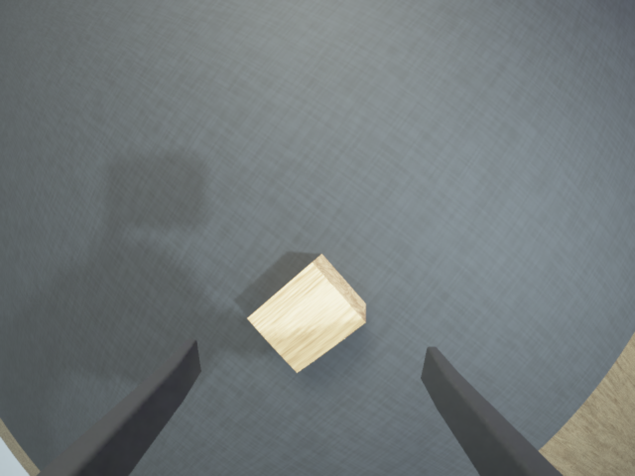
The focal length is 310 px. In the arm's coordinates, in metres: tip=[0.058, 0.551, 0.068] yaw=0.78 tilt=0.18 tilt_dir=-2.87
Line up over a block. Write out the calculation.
Block: pixel (310, 314)
Where the gripper would land: (326, 325)
Error right in the picture ~ -0.009 m
Error up in the picture ~ 0.006 m
Picture right, in the arm's axes = (cos(yaw), sin(yaw)) = (cos(0.78), sin(0.78)) = (0.711, 0.703)
Picture up, in the arm's axes = (-sin(yaw), cos(yaw)) = (-0.703, 0.711)
Move = error right * picture right + error up * picture up = -0.009 * (0.711, 0.703) + 0.006 * (-0.703, 0.711) = (-0.011, -0.002) m
Goal = tip + move = (0.058, 0.551) + (-0.011, -0.002) = (0.047, 0.549) m
Distance to move = sqrt((-0.011)**2 + (-0.002)**2) = 0.011 m
Lined up already (within 0.02 m)? 0.011 < 0.02, so yes
